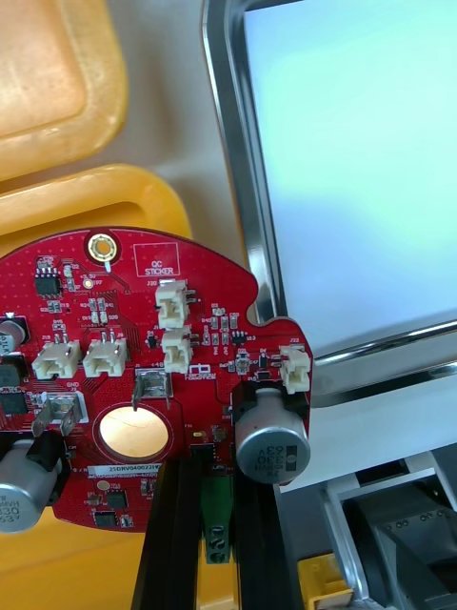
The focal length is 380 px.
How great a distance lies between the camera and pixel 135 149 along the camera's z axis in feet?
0.668

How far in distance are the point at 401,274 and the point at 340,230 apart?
0.190ft

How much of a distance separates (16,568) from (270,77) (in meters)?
0.410

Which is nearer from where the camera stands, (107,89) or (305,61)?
(107,89)

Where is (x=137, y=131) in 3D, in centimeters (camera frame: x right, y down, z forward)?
(-4.4, -8.9, 20.1)

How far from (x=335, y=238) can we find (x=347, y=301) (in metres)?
0.046

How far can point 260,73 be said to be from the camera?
0.196 m

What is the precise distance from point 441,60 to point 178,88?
14.7cm

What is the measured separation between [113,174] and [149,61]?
8.4 cm

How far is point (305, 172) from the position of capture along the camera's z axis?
218 millimetres

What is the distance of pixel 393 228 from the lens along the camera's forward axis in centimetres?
23.9

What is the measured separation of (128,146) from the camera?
0.203m

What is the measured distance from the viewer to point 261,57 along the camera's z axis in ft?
0.635

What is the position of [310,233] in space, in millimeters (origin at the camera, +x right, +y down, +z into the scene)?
(57, -38, 233)

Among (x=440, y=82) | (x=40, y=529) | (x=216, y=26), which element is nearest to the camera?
(x=216, y=26)

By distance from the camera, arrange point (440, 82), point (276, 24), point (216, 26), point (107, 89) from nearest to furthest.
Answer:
point (107, 89), point (216, 26), point (276, 24), point (440, 82)

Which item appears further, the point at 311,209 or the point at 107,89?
the point at 311,209

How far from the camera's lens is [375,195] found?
0.229 metres

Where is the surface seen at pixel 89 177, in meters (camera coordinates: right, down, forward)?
(-0.051, -0.046, 0.146)

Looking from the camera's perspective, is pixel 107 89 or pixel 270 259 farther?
pixel 270 259

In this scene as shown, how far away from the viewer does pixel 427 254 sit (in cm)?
25.0

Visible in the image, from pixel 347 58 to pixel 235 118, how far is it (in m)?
0.078

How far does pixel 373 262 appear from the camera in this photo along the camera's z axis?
0.246m
